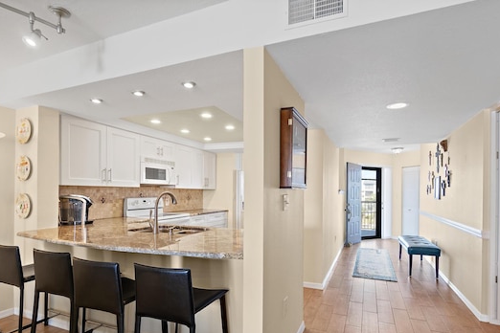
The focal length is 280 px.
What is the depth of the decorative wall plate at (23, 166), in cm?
280.1
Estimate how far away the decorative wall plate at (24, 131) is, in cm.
280.3
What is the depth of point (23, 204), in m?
2.801
